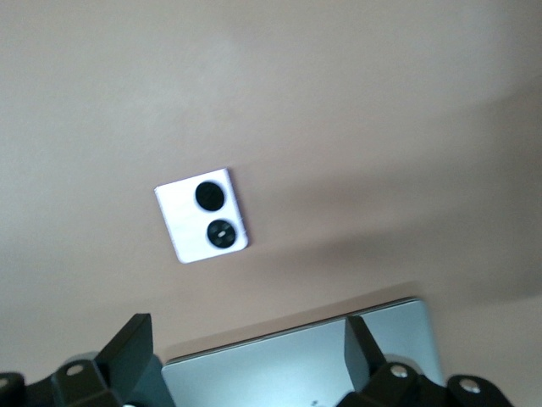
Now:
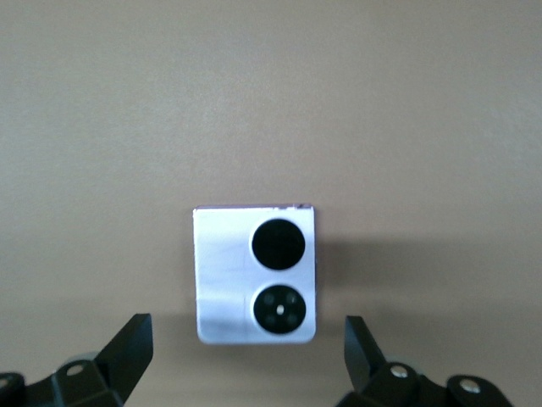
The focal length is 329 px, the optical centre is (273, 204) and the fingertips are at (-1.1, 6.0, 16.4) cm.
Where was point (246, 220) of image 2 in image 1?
[188, 187]
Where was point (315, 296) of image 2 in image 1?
[239, 221]
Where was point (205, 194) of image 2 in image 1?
[161, 176]
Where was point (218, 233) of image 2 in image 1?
[173, 198]
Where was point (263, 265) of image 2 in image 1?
[205, 210]
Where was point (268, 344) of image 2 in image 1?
[221, 255]
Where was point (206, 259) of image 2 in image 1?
[171, 215]
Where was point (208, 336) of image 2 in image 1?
[186, 259]
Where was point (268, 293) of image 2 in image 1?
[212, 226]
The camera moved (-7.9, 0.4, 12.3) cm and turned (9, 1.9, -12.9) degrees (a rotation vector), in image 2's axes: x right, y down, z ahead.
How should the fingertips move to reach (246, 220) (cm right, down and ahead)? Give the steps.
Match in image 1: (188, 187)
Lens distortion: small
With the camera's turn undone = (188, 187) rotated by (-9, -1.9, 12.9) degrees = (177, 218)
Disparity in x = 177 − 246 = -69 px
Pixels from centre = 177 − 273 = -96 px
Depth = (focal length × move right − pixels from centre × move ahead) / disparity = (329 × (-7.9) − (-96) × 12.3) / (-69) = (-2599.1 − (-1180.8)) / (-69) = -1418.3 / (-69) = 20.6 cm
Right of the camera = (x − centre x) × depth / focal length = (246 − 273) × 20.6 / 329 = -1.7 cm
Down from the camera = (y − centre y) × depth / focal length = (220 − 204) × 20.6 / 329 = 1.0 cm
From the fingertips = (right, down, depth) − fingertips = (-1.7, 1.0, 20.6) − (-1.1, 6.0, 16.4) = (-0.6, -5.0, 4.2) cm
Between the fingers? no
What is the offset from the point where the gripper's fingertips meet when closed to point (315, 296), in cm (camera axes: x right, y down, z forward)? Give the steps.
Match in image 1: (239, 221)
Lens distortion: small
With the camera's turn undone = (239, 221) rotated by (-9, -1.9, 12.9) degrees = (218, 264)
Disparity in x = 218 − 315 = -97 px
Pixels from centre = 218 − 273 = -55 px
Depth = (focal length × move right − pixels from centre × move ahead) / disparity = (329 × (-7.9) − (-55) × 12.3) / (-97) = (-2599.1 − (-676.5)) / (-97) = -1922.6 / (-97) = 19.8 cm
Right of the camera = (x − centre x) × depth / focal length = (315 − 273) × 19.8 / 329 = 2.5 cm
Down from the camera = (y − centre y) × depth / focal length = (296 − 204) × 19.8 / 329 = 5.5 cm
From the fingertips = (right, down, depth) − fingertips = (2.5, 5.5, 19.8) − (-1.1, 6.0, 16.4) = (3.6, -0.5, 3.4) cm
Between the fingers? no
